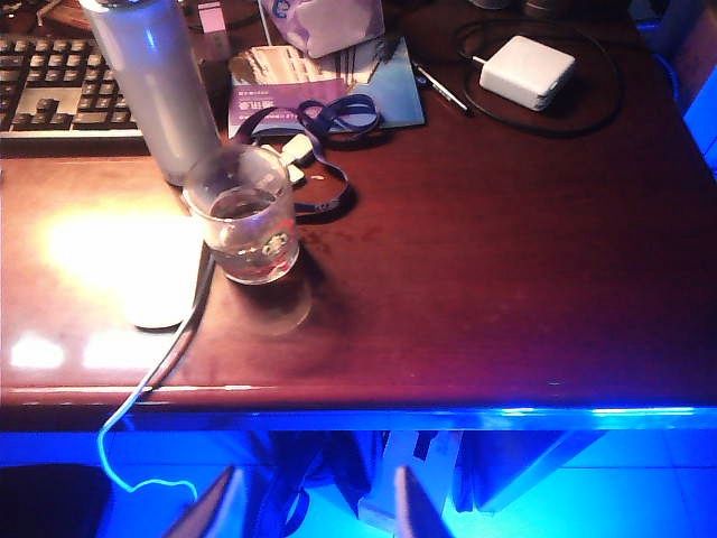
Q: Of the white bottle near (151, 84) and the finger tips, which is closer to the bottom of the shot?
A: the finger tips
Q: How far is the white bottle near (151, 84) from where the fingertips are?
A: 15.6 inches
